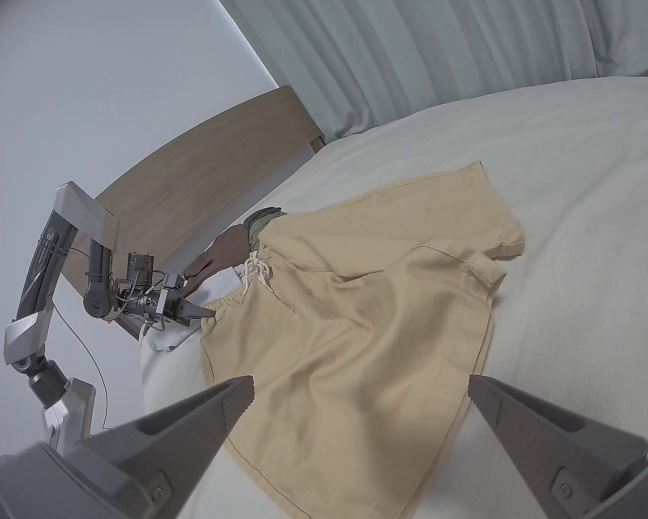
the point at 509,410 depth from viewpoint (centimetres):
5.2
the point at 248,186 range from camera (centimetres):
114.6
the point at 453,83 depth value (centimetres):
78.4
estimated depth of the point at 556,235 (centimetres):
14.9
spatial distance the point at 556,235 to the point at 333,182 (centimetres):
60.3
